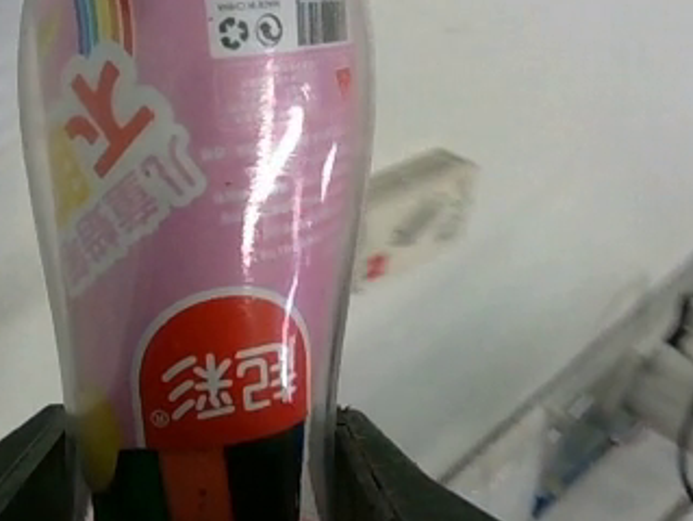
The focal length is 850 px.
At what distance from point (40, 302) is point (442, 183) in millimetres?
135

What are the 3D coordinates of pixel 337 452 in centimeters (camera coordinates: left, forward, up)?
(0.1, 12.0, -2.7)

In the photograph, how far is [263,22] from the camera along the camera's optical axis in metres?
0.102

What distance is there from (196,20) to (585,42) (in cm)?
25.9

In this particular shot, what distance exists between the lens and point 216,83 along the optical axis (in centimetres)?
10.0

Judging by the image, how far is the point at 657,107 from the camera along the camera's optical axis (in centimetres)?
40.1

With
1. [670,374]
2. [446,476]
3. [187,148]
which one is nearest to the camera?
[187,148]

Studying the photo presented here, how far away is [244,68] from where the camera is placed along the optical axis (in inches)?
4.00

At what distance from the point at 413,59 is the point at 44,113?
0.174 m

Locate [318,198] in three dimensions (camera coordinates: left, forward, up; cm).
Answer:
(0.4, 11.1, 0.8)

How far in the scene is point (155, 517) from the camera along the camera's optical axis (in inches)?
4.31

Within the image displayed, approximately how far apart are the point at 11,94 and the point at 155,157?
3.52 inches

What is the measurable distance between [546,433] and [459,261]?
181 millimetres

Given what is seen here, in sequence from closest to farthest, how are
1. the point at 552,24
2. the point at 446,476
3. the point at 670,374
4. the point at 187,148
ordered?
the point at 187,148 → the point at 552,24 → the point at 446,476 → the point at 670,374

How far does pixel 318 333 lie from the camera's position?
118mm

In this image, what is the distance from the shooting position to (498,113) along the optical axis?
310mm

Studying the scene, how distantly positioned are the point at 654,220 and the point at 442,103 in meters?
0.220

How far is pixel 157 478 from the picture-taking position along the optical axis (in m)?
0.109

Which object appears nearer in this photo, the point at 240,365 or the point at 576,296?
the point at 240,365

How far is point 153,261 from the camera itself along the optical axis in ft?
0.339

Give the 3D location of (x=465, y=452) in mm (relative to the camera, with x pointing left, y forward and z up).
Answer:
(-58, 424, -95)

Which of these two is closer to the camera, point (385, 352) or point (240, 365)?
point (240, 365)

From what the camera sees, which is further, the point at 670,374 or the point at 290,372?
the point at 670,374
